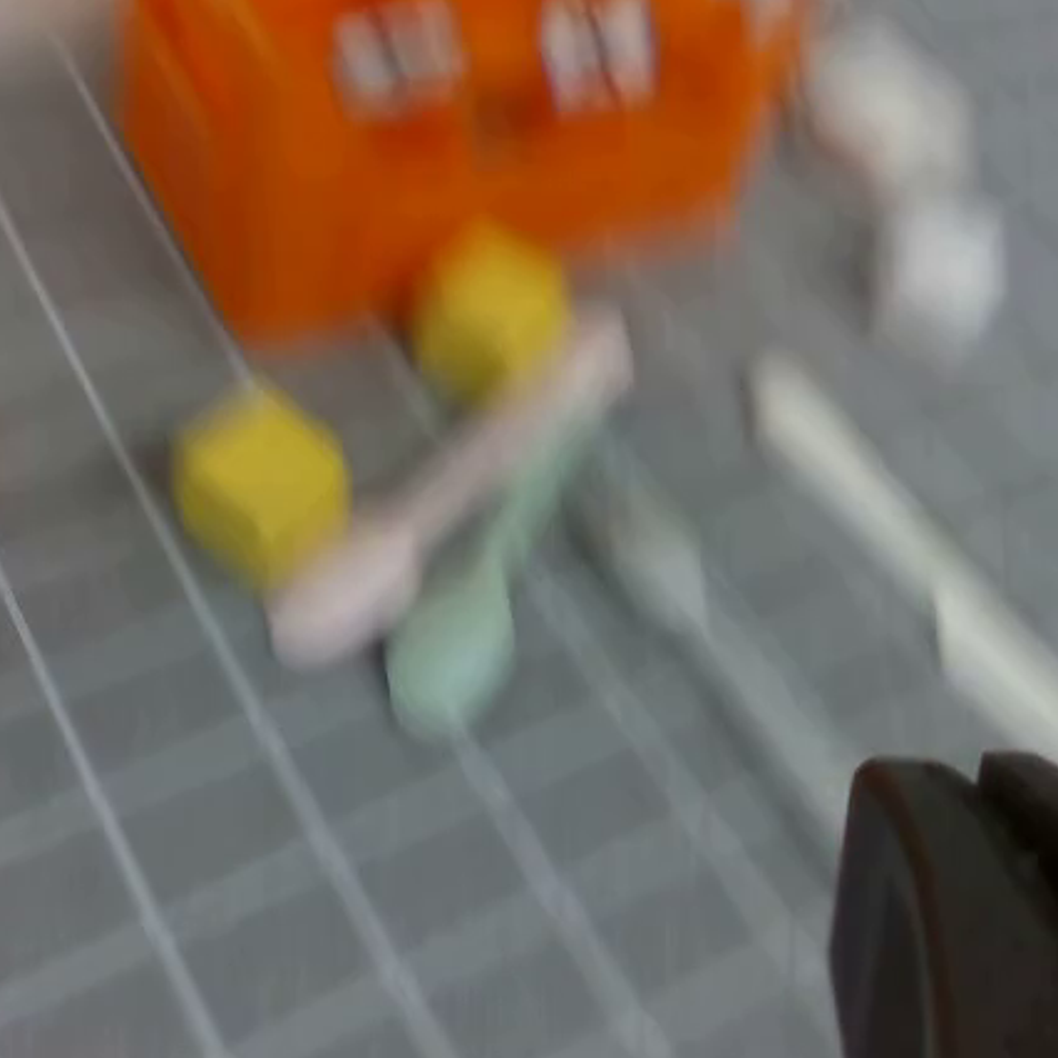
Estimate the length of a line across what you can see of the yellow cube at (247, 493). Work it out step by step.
True size ≈ 5.1 cm
Edges: (199, 542), (317, 424)
Size in pixels = √((317 - 199)² + (542 - 424)²) = 167 px
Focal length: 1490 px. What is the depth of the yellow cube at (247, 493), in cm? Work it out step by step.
Depth = focal length × true size / size in pixels = 1490 × 5.1 / 167 = 45.5 cm
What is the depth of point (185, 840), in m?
0.388
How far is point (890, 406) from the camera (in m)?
0.505
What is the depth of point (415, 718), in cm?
41.5
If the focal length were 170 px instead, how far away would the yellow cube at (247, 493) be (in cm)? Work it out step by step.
Depth = focal length × true size / size in pixels = 170 × 5.1 / 167 = 5.2 cm
